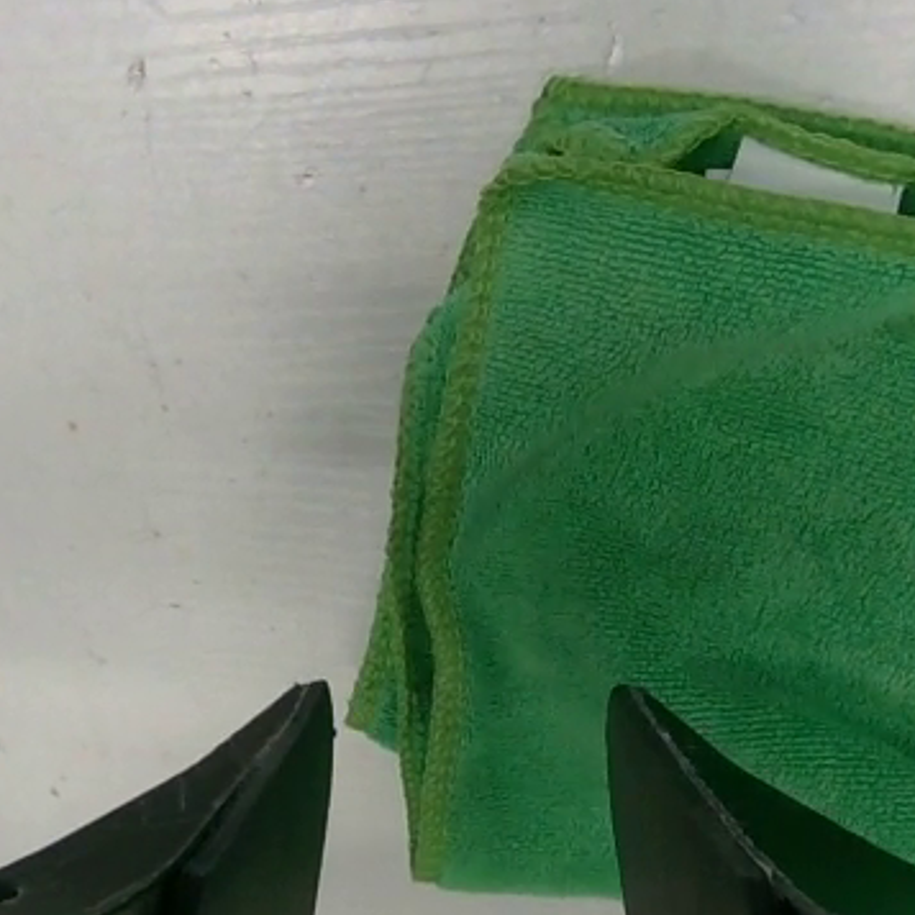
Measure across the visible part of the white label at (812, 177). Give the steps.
True span ~ 2.4 cm
Opposite edges: (737, 160), (897, 198)
Apparent span = sqrt((897 - 737)**2 + (198 - 160)**2) = 164 px
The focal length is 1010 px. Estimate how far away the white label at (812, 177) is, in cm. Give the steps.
Depth = focal length * true span / apparent span = 1010 * 2.4 / 164 = 14.8 cm
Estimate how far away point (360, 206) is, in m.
0.176
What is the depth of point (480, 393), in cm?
16.5
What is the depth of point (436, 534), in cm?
18.2
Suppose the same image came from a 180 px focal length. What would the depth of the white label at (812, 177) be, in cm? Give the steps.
Depth = focal length * true span / apparent span = 180 * 2.4 / 164 = 2.6 cm
